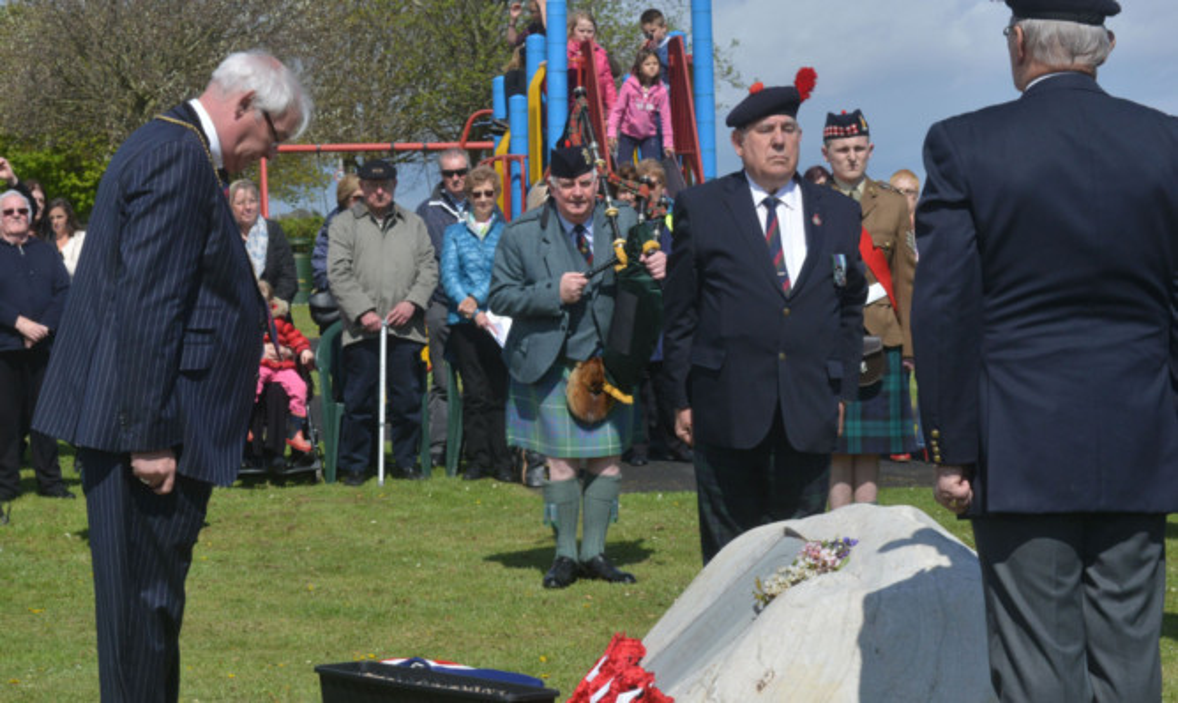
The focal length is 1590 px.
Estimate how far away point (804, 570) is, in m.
5.266
